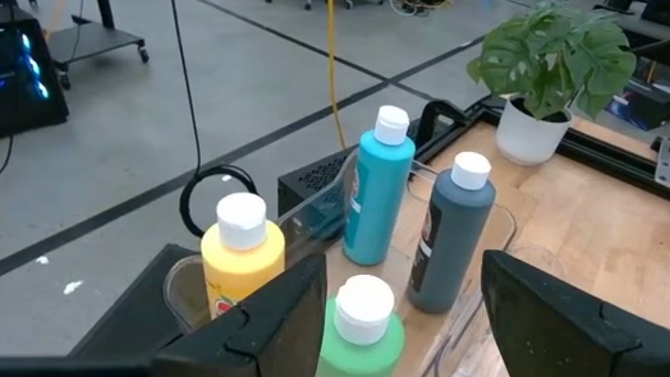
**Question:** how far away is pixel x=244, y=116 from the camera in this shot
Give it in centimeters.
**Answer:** The camera is 233.1 centimeters from pixel x=244, y=116.

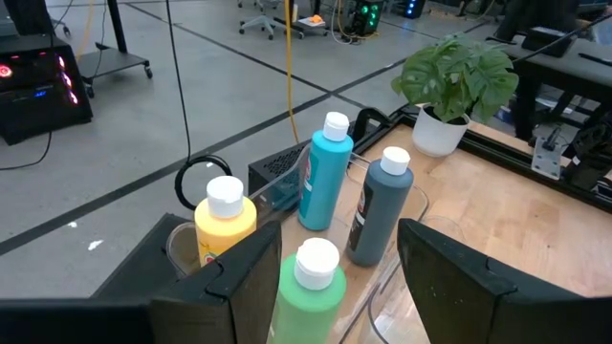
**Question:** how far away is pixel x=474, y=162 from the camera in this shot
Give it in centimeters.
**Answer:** The camera is 64.7 centimeters from pixel x=474, y=162.

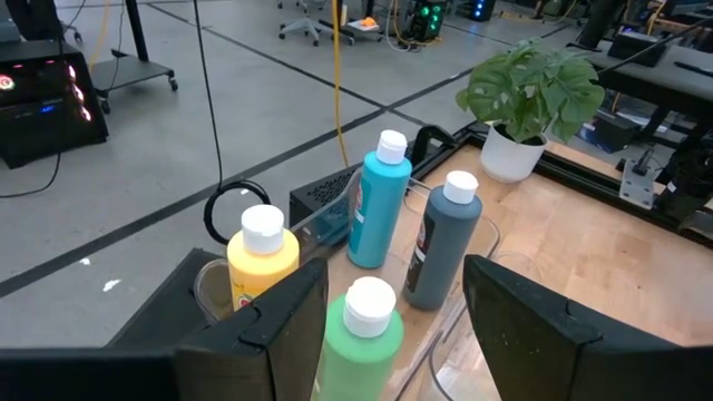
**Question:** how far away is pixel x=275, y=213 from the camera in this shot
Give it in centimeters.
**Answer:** The camera is 23.9 centimeters from pixel x=275, y=213.

